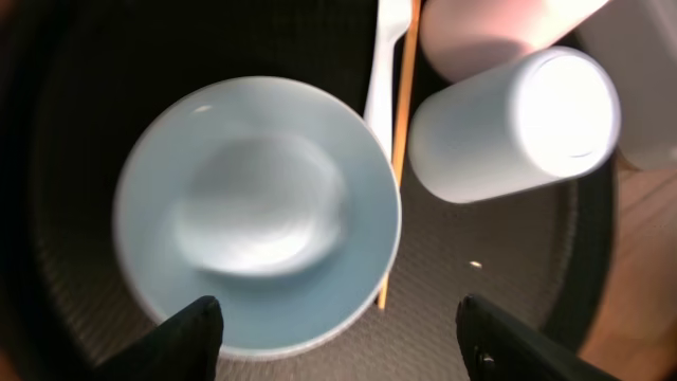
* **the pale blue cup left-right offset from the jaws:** Left 4.6cm
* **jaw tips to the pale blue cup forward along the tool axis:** 9.4cm
